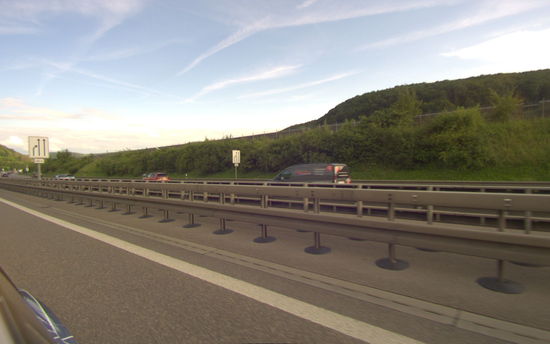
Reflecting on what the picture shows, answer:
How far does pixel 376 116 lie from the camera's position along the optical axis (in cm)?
3180

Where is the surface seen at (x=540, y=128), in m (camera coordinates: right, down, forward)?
(23.11, -3.52, 24.44)

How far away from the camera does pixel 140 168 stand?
59.6m

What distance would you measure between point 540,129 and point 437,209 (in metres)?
27.8

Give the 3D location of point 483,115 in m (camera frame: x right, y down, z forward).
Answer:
(18.33, -4.69, 24.63)

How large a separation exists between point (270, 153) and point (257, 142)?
4.28 metres

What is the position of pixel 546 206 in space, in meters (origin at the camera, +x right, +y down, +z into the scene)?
(3.00, 0.37, 3.10)

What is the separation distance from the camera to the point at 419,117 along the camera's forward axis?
3329 centimetres

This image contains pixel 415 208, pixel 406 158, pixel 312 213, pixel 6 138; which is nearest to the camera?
pixel 415 208

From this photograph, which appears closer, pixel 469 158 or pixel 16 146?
pixel 16 146

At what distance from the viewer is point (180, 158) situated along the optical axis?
164 ft

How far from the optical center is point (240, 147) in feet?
143

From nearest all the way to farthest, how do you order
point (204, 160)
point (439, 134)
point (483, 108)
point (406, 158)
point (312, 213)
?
1. point (312, 213)
2. point (439, 134)
3. point (406, 158)
4. point (483, 108)
5. point (204, 160)

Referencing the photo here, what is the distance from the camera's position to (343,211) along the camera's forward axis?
21.0 ft

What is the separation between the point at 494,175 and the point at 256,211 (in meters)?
21.5

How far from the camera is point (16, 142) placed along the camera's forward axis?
21.1 metres

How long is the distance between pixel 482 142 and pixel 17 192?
4039 cm

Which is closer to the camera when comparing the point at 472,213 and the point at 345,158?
the point at 472,213

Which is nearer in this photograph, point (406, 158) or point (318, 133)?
point (406, 158)

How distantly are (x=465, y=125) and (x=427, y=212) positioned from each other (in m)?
24.3

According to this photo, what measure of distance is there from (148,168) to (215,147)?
2034 centimetres

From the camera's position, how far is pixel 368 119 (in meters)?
32.2

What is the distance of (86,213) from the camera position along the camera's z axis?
11.0m
